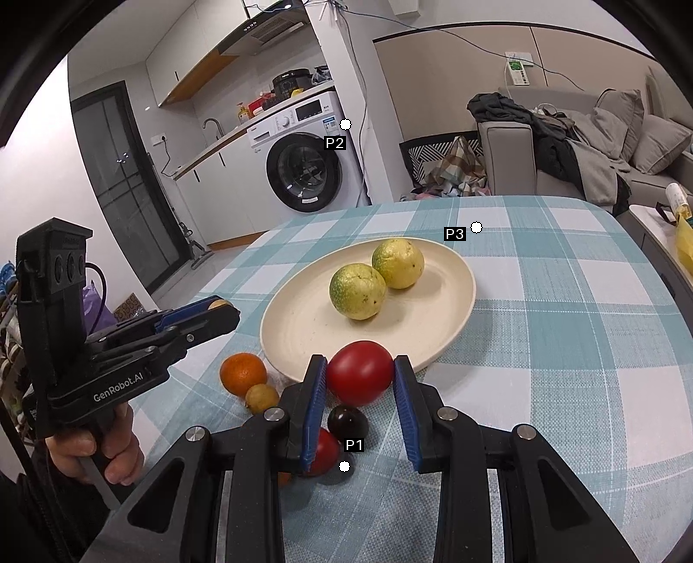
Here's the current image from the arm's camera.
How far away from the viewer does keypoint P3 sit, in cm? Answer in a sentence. The range from the camera to keypoint P3 is 34 cm.
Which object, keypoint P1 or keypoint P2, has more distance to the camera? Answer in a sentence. Of the two, keypoint P1 and keypoint P2, the farther is keypoint P2.
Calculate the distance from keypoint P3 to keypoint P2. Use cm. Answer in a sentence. Keypoint P2 lies at a distance from keypoint P3 of about 129 cm.
